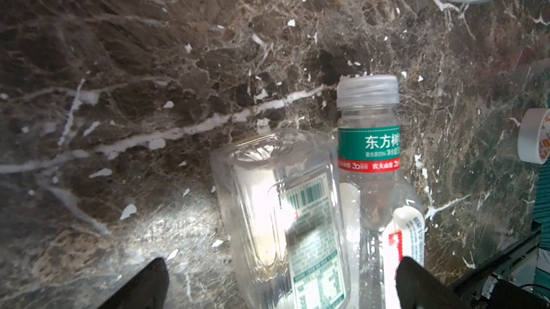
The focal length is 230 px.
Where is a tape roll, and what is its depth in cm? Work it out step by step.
Pixel: (536, 135)
Opposite edges: (532, 162), (540, 108)
Span in the image = √((540 - 532)² + (162 - 108)²) = 55 px
True span ≈ 8.8 cm
Depth = focal length · true span / span in the image = 230 · 8.8 / 55 = 36.8 cm
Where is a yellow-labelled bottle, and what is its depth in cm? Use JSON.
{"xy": [371, 152], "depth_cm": 14.9}
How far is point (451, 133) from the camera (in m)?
0.286
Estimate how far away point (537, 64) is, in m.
0.414
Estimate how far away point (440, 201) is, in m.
0.291
